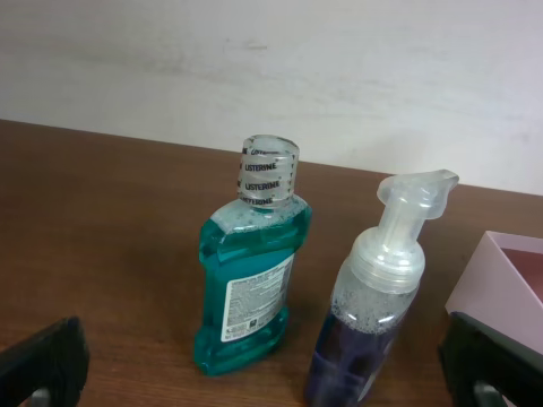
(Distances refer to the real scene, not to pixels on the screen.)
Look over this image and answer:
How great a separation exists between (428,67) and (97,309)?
0.535 m

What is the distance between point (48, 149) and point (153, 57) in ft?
0.683

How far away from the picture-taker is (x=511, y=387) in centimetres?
7.0

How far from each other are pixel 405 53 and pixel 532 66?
0.189m

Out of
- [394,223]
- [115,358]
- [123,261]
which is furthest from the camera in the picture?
[123,261]

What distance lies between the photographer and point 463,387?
86 millimetres

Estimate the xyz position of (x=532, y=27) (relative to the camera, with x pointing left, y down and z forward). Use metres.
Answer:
(-0.367, -0.247, 0.515)

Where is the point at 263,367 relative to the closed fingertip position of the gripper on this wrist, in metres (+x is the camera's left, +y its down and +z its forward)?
(0.005, 0.090, 0.181)

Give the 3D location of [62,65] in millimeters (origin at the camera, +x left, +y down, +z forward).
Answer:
(325, -215, 564)

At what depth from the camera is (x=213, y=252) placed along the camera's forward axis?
0.204 m

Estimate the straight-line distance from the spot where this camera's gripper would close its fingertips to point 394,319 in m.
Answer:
0.136

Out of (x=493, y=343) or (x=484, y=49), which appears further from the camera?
(x=484, y=49)

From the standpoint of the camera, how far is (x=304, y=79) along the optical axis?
0.561 metres

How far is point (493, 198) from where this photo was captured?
1.989 ft

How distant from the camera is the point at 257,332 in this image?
0.259 m

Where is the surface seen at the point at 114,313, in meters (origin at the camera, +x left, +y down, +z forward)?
(0.129, 0.091, 0.300)

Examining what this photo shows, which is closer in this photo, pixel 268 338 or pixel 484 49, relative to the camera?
pixel 268 338

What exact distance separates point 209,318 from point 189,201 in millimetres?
249

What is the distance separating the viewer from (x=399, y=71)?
0.551 metres

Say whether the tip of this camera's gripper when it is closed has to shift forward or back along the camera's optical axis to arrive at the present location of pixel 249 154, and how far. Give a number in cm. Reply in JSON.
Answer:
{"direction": "forward", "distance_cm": 9.9}

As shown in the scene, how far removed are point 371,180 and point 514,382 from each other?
1.800 ft

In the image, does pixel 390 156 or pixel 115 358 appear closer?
pixel 115 358

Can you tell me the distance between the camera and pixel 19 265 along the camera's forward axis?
0.332 meters

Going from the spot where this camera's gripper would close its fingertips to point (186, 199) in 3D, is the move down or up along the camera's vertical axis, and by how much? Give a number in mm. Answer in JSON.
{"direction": "up", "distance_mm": 39}

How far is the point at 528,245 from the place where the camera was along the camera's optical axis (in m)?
0.315

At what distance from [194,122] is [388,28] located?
12.83 inches

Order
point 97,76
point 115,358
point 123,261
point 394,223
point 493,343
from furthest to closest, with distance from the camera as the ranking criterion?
point 97,76 > point 123,261 > point 115,358 > point 394,223 > point 493,343
